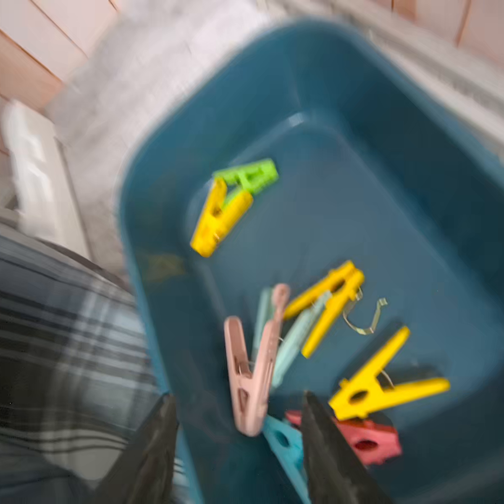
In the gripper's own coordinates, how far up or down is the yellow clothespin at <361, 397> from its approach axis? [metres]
Down by 0.055 m.
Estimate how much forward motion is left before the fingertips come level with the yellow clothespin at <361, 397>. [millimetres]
Approximately 46 mm.
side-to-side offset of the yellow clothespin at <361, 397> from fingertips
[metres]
Right by 0.068 m.
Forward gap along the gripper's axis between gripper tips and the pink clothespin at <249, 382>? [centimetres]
Approximately 5.7 cm.
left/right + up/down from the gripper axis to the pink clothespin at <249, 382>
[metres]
Right by 0.004 m, down by 0.057 m.
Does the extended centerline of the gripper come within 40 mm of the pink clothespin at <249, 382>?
No.
